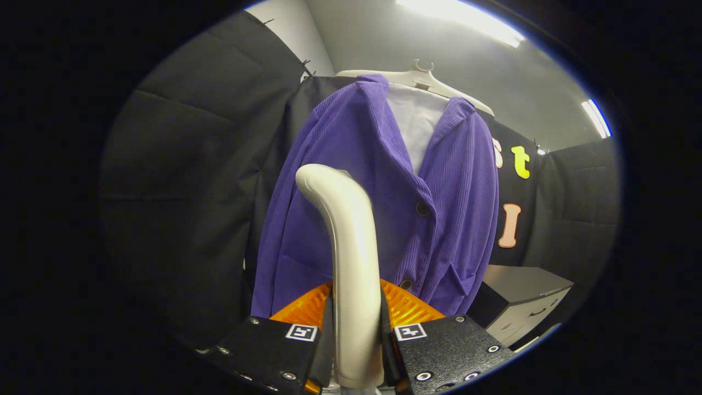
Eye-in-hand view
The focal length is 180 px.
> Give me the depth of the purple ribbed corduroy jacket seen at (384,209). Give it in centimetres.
23
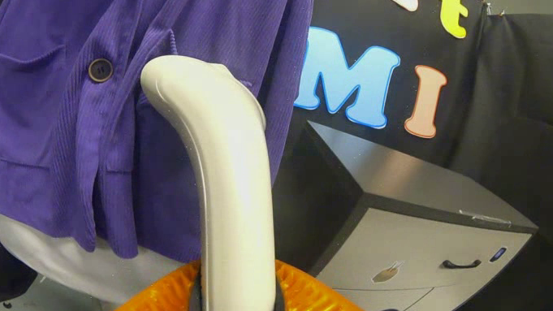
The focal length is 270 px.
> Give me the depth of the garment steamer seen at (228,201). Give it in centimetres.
11
